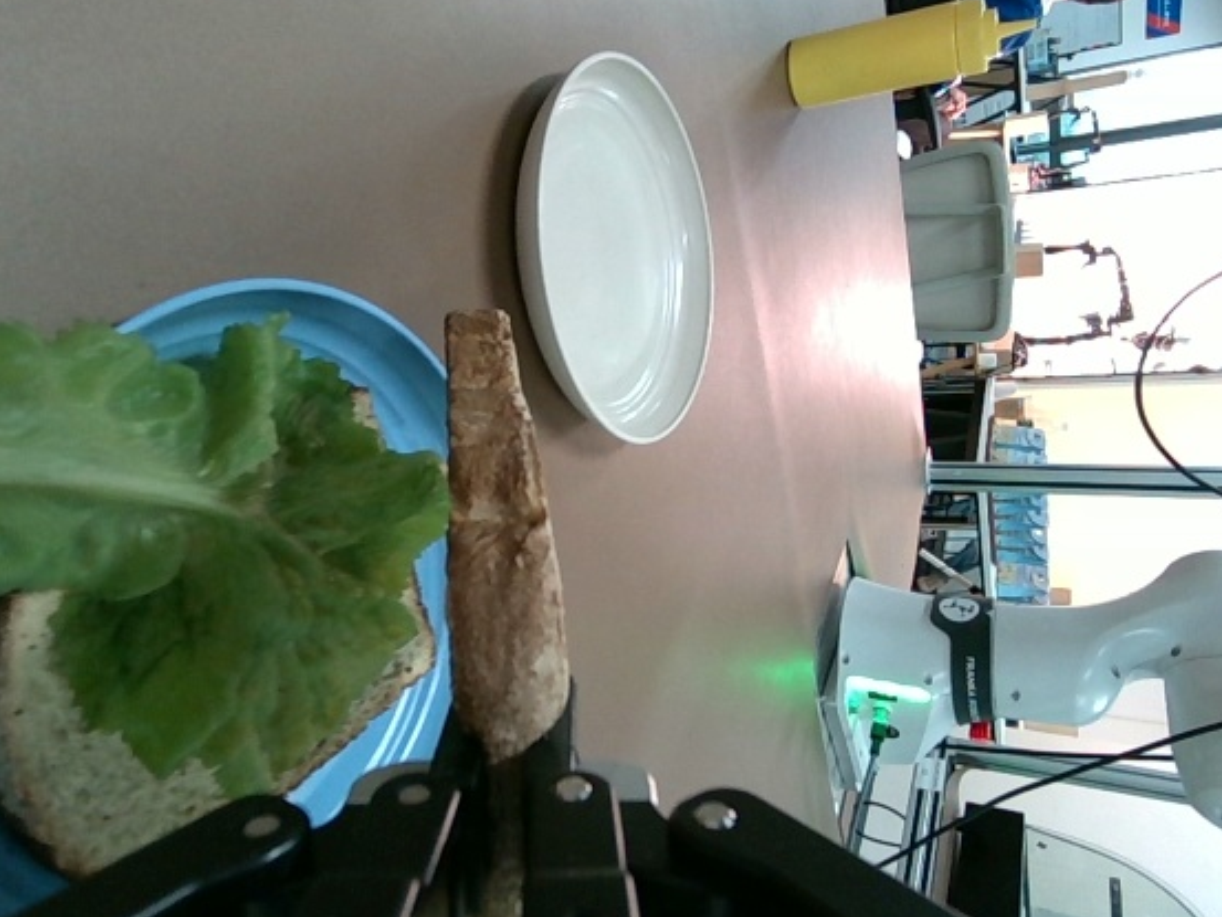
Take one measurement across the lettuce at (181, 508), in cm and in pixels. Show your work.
True size ≈ 11.7 cm
Opposite edges: (0, 327), (364, 691)
Apparent size = √((364 - 0)² + (691 - 327)²) = 515 px
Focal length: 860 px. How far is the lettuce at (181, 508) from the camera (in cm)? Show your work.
Distance from the camera = focal length · true size / apparent size = 860 · 11.7 / 515 = 19.5 cm
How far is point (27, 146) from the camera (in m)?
0.21
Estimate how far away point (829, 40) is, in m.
0.79
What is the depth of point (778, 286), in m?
0.77
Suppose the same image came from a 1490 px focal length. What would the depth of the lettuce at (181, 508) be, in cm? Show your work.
Distance from the camera = focal length · true size / apparent size = 1490 · 11.7 / 515 = 33.9 cm
